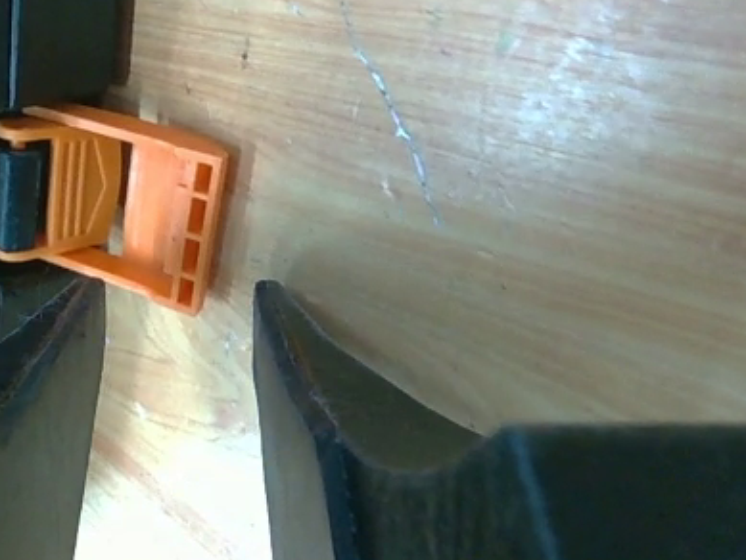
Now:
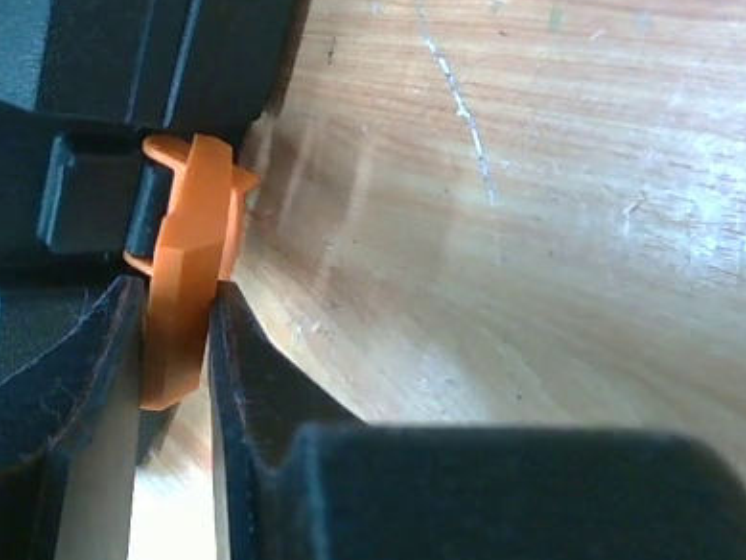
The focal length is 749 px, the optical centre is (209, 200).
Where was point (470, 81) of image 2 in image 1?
[410, 101]
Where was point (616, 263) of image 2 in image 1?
[574, 301]
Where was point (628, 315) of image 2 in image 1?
[587, 352]
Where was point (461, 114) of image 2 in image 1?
[400, 135]
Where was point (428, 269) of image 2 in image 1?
[369, 294]
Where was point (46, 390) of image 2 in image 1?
on the gripper
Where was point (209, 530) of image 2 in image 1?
[142, 537]
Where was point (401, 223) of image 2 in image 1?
[337, 245]
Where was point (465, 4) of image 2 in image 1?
[400, 16]
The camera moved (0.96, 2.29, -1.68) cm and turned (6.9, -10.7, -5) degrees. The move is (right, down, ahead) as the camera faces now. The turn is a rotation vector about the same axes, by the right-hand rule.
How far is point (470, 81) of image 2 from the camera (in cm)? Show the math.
In image 1: (410, 101)
Lens distortion: small
Without the rotation = (410, 101) rotated by (-6.9, 10.7, 5) degrees = (572, 213)
Disparity in y = 213 - 81 = 132 px
Pixels from centre = 213 - 200 = 13 px
Depth = (focal length × move down - pixels from centre × move ahead) / disparity = (749 × 2.29 - 13 × (-1.68)) / 132 = (1715.21 - (-21.84)) / 132 = 1737.05 / 132 = 13.2 cm
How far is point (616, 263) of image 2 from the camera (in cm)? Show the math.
In image 1: (574, 301)
Lens distortion: small
Without the rotation = (574, 301) rotated by (-6.9, 10.7, 5) degrees = (765, 457)
Disparity in y = 457 - 263 = 194 px
Pixels from centre = 457 - 200 = 257 px
Depth = (focal length × move down - pixels from centre × move ahead) / disparity = (749 × 2.29 - 257 × (-1.68)) / 194 = (1715.21 - (-431.76)) / 194 = 2146.97 / 194 = 11.1 cm
